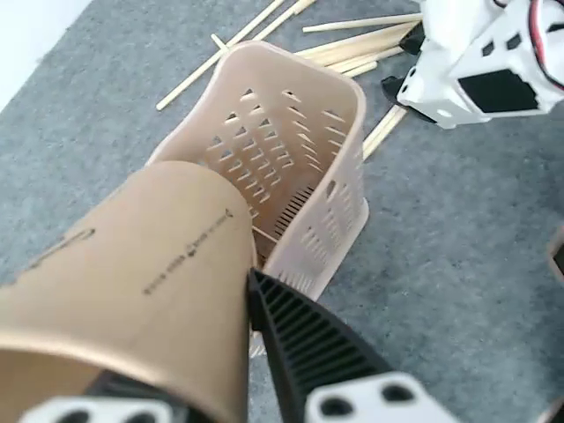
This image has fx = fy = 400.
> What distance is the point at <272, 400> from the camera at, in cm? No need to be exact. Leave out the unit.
30
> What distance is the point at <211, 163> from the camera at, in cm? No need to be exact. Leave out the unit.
23
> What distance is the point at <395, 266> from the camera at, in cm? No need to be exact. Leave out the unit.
30
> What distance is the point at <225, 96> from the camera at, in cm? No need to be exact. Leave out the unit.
21
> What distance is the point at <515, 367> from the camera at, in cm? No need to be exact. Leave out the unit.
26
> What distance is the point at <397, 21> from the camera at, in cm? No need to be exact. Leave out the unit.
34
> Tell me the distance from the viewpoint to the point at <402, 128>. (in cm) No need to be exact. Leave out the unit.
32
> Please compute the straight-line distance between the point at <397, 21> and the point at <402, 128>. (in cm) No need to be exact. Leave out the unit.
10
